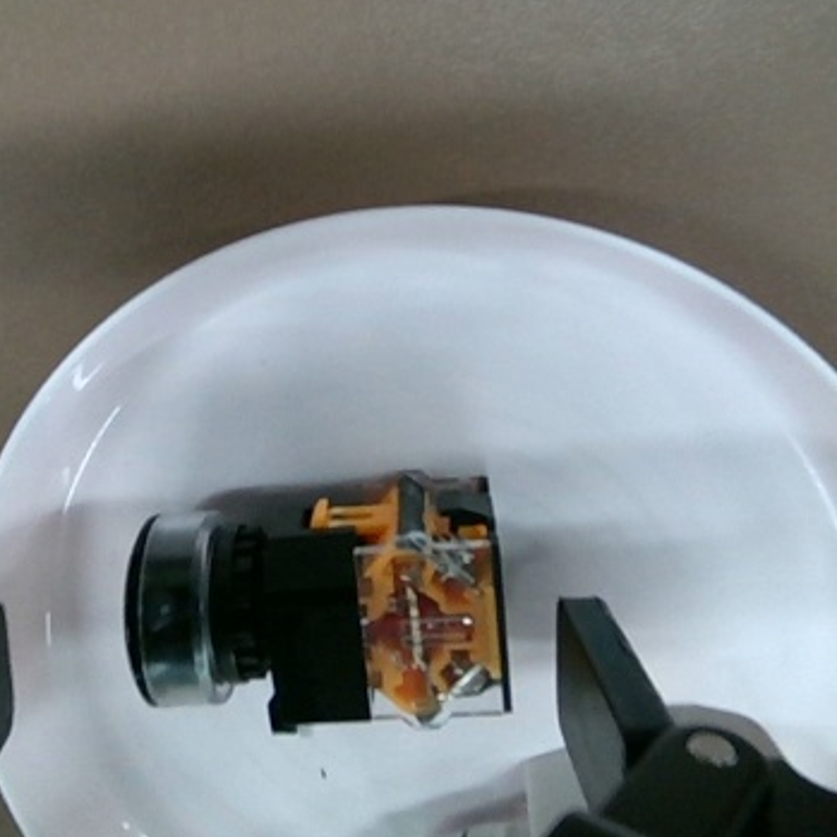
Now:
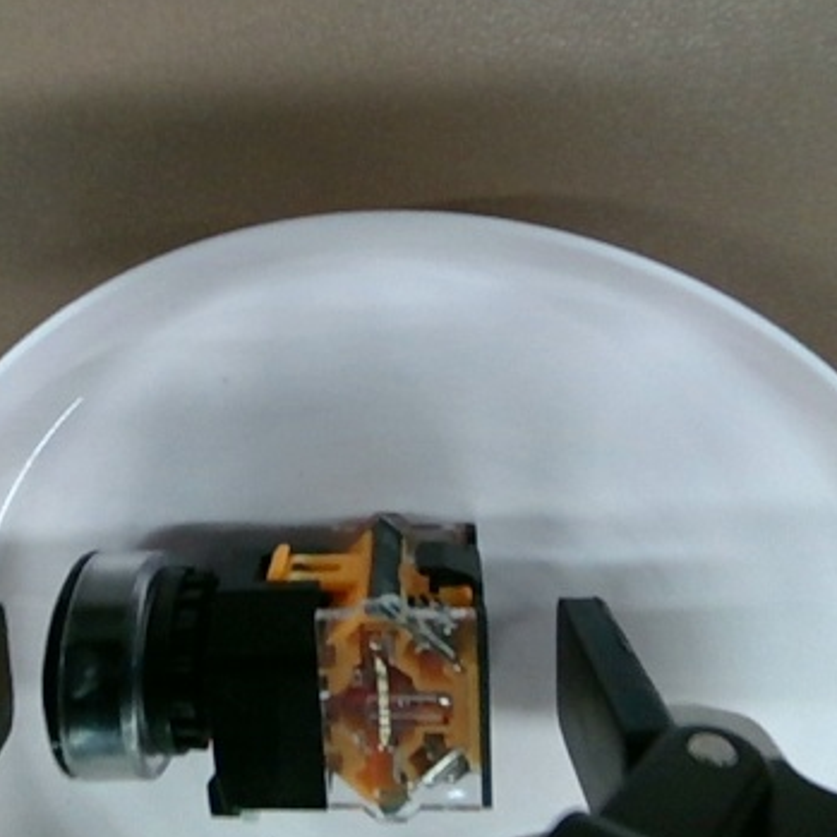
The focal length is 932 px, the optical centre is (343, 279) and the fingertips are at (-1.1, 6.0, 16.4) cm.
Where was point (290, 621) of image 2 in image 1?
[332, 560]
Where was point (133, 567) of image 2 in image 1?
[193, 525]
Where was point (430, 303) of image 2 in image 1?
[439, 286]
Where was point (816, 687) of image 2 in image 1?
[787, 604]
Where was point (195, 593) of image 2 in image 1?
[249, 543]
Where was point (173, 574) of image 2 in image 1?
[228, 530]
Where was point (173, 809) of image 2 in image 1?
[240, 730]
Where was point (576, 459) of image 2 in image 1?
[573, 416]
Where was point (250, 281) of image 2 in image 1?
[281, 275]
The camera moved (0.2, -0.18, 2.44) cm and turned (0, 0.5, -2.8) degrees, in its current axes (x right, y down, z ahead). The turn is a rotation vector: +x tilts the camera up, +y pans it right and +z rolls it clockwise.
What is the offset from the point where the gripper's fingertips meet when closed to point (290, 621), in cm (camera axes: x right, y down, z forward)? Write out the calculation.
In image 1: (332, 560)
Lens distortion: small
Corrected for the turn = (332, 560) rotated by (0, -0.5, 2.8) degrees = (310, 559)
Disparity in y = 559 - 621 = -62 px
Pixels from centre = 559 - 279 = 280 px
Depth = (focal length * move down - pixels from centre * move ahead) / disparity = (932 * (-0.18) - 280 * 2.44) / (-62) = (-167.76 - 683.2) / (-62) = -850.96 / (-62) = 13.7 cm
Right of the camera = (x - centre x) * depth / focal length = (290 - 343) * 13.7 / 932 = -0.8 cm
Down from the camera = (y - centre y) * depth / focal length = (621 - 279) * 13.7 / 932 = 5.0 cm
Offset = (right, down, depth) - fingertips = (-0.8, 5.0, 13.7) - (-1.1, 6.0, 16.4) = (0.3, -1.0, -2.7) cm
If I closed now, would that point be between the fingertips? maybe
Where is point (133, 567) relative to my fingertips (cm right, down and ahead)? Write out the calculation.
In image 1: (193, 525)
Lens distortion: small
Corrected for the turn = (193, 525) rotated by (0, -0.5, 2.8) degrees = (173, 518)
Disparity in y = 518 - 567 = -49 px
Pixels from centre = 518 - 279 = 239 px
Depth = (focal length * move down - pixels from centre * move ahead) / disparity = (932 * (-0.18) - 239 * 2.44) / (-49) = (-167.76 - 583.16) / (-49) = -750.92 / (-49) = 15.3 cm
Right of the camera = (x - centre x) * depth / focal length = (133 - 343) * 15.3 / 932 = -3.4 cm
Down from the camera = (y - centre y) * depth / focal length = (567 - 279) * 15.3 / 932 = 4.7 cm
Offset = (right, down, depth) - fingertips = (-3.4, 4.7, 15.3) - (-1.1, 6.0, 16.4) = (-2.3, -1.3, -1.1) cm
If I closed now, would that point be between the fingertips? maybe
